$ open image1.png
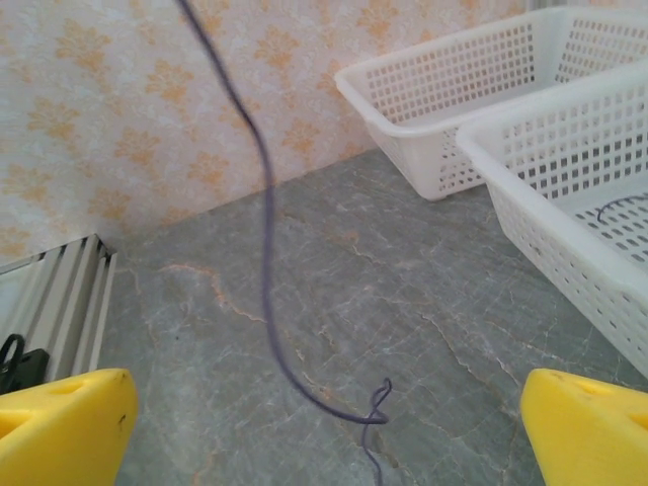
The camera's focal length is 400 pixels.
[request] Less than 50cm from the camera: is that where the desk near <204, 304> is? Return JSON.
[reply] {"result": true}
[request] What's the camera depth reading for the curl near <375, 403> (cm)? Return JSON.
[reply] {"result_cm": 27.1}
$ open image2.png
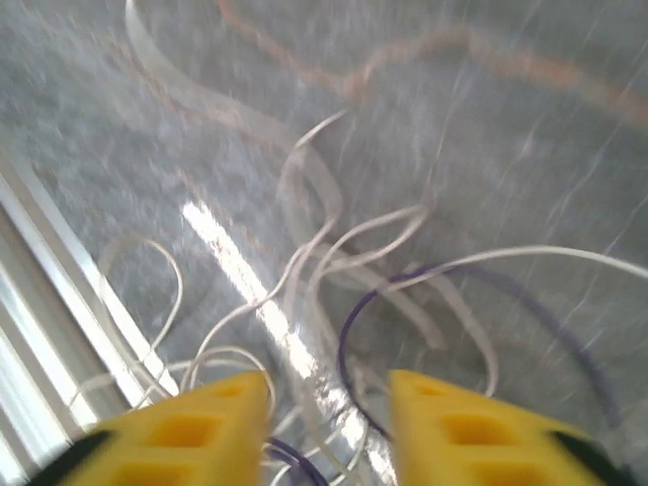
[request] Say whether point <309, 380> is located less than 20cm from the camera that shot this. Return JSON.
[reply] {"result": true}
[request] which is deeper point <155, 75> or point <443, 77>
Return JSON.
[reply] {"result": "point <155, 75>"}
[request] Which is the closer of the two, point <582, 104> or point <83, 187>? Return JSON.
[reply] {"result": "point <582, 104>"}
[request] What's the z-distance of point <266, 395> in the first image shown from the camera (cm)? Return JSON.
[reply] {"result_cm": 29.5}
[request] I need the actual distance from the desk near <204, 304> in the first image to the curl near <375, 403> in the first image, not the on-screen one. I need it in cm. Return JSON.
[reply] {"result_cm": 20.3}
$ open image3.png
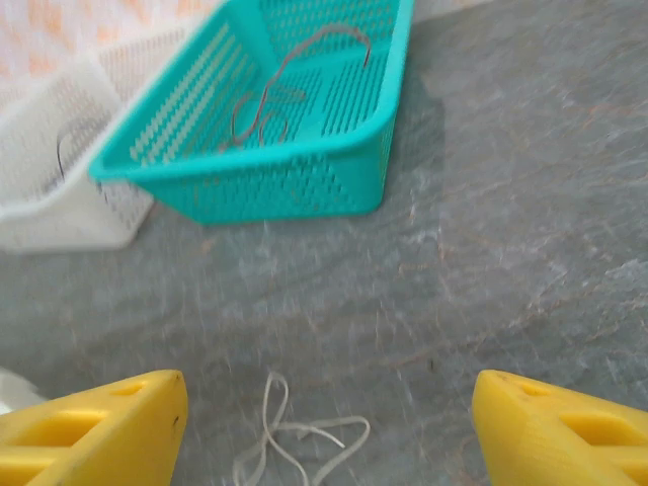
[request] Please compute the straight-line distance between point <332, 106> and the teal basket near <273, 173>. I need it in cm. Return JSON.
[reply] {"result_cm": 20.9}
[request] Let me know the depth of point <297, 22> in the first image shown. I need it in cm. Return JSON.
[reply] {"result_cm": 49.8}
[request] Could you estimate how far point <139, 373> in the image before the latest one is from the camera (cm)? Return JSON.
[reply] {"result_cm": 15.6}
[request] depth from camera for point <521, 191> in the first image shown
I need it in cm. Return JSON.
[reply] {"result_cm": 24.5}
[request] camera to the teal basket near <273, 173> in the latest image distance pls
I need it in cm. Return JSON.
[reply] {"result_cm": 28.1}
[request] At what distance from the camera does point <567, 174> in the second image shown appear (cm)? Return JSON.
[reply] {"result_cm": 12.7}
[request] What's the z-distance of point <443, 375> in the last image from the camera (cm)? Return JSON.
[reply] {"result_cm": 23.5}
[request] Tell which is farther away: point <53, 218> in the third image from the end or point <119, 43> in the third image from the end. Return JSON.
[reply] {"result": "point <53, 218> in the third image from the end"}
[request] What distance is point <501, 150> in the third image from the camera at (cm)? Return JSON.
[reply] {"result_cm": 33.1}
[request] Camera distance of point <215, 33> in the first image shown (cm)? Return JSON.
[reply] {"result_cm": 47.4}
